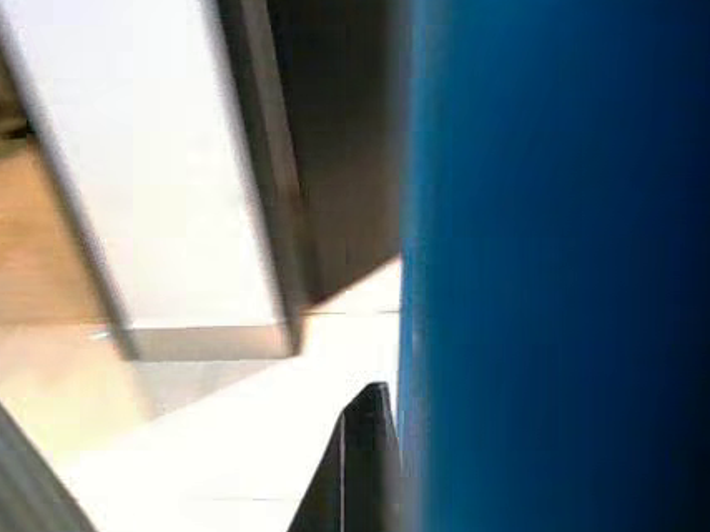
From the lens, the spot at pixel (260, 167) is about 37.6 inches away.
For the spot at pixel (596, 516) versus the spot at pixel (266, 235), closer to the camera is the spot at pixel (596, 516).
The additional distance from the camera to the spot at pixel (266, 128), beyond the spot at pixel (473, 17), is 34.4 inches.
The z-distance from the camera to the spot at pixel (456, 344) is 2.8 inches.
The real-world distance between the spot at pixel (266, 235) and the spot at pixel (473, 17) is approximately 37.4 inches.
From the viewpoint of this photo, the spot at pixel (596, 95) is 2.6 inches away.
